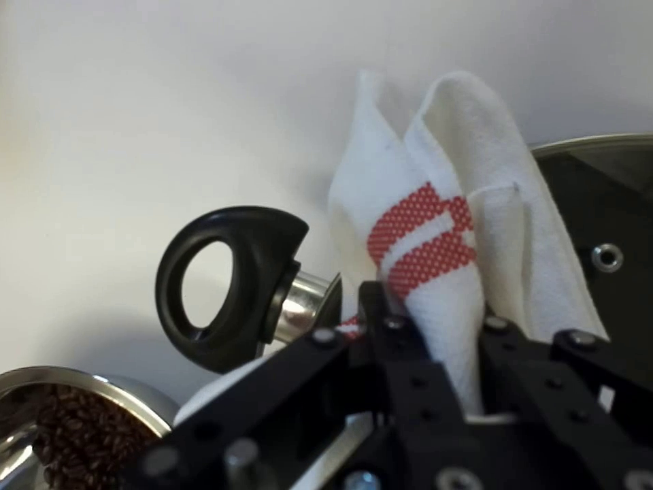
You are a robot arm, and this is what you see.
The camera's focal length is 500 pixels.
the side handle near [240, 286] vs the white towel near [509, 204] nearer: The white towel
depth of the point at [140, 299]: 0.361 m
the point at [525, 292] distance from lens: 0.152 m
the point at [47, 190] depth (from camera): 0.357 m
the side handle near [240, 286] → the point at [114, 372] length: 0.214 m
camera depth of the point at [519, 308]: 0.148 m
depth to the point at [558, 383]: 0.099 m
